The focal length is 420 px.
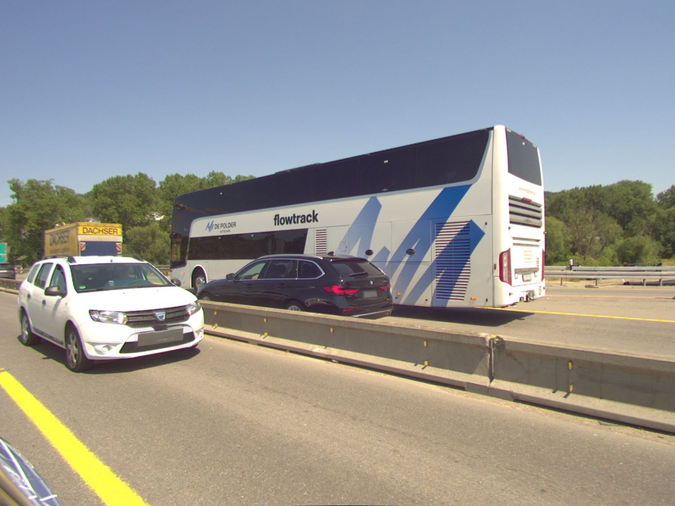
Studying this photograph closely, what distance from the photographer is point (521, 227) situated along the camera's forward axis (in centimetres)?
788

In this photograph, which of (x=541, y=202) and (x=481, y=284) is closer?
(x=481, y=284)

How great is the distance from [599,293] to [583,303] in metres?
4.52

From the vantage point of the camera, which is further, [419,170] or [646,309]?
[646,309]

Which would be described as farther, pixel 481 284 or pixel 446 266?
pixel 446 266

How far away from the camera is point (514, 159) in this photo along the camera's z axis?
25.9 feet

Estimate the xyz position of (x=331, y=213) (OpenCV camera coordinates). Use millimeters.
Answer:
(-148, -1002, 11061)

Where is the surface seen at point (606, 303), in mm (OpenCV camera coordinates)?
(7515, 1384, 11576)

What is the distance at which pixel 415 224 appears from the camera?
9.31 meters

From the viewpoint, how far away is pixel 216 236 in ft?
48.7

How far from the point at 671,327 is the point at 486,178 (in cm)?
431

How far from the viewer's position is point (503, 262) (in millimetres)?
7992

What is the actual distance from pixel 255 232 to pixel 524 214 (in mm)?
8106

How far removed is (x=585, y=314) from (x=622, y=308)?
163cm

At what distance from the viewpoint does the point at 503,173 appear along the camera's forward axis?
26.3ft

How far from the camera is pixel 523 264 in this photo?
8.00m

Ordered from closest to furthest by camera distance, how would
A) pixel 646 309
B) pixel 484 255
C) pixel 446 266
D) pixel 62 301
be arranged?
pixel 62 301
pixel 484 255
pixel 446 266
pixel 646 309

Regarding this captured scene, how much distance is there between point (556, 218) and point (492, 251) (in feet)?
8.38

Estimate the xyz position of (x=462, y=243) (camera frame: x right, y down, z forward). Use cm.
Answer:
(260, -20, 866)

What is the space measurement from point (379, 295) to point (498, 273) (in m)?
2.55

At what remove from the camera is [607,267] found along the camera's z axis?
1907cm

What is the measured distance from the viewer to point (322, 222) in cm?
1127

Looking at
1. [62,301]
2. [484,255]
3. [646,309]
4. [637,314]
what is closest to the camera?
[62,301]
